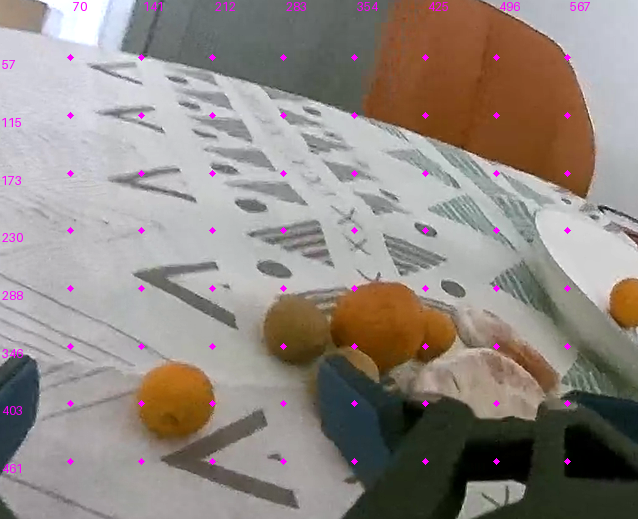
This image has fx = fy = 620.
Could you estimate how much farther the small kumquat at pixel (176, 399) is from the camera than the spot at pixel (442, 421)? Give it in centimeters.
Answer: That's about 8.1 cm.
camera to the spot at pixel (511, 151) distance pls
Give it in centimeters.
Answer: 80.6 cm from the camera.
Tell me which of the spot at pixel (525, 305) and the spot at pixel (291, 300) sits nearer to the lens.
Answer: The spot at pixel (291, 300) is the nearer one.
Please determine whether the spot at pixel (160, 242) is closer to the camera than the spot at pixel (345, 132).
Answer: Yes.
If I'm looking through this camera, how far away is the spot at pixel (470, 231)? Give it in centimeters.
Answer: About 42.8 cm from the camera.
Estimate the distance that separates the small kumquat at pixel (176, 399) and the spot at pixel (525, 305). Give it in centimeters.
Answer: Around 26.2 cm.
